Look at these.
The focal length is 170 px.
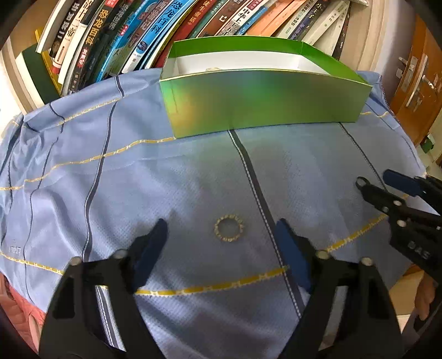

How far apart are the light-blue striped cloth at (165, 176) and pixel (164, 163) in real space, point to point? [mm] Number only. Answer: 17
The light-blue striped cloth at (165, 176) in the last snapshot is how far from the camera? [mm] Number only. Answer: 155
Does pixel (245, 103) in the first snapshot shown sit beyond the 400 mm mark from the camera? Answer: nope
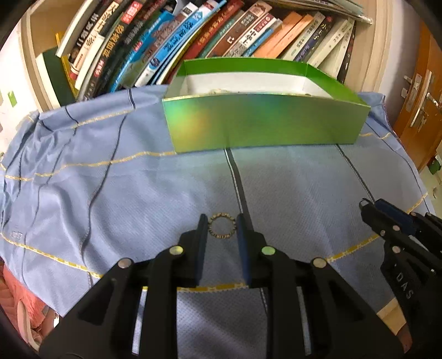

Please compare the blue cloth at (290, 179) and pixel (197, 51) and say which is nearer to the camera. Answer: blue cloth at (290, 179)
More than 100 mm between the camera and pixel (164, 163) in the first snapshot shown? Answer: yep
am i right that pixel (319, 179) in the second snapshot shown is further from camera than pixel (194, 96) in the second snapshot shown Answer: yep
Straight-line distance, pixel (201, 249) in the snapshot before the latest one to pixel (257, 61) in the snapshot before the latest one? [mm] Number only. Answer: 348
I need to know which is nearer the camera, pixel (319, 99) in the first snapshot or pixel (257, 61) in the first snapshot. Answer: pixel (319, 99) in the first snapshot
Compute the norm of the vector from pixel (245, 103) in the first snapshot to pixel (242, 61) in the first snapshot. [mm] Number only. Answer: 203
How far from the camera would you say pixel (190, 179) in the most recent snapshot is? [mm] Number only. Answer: 177
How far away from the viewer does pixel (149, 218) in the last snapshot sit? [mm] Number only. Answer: 148
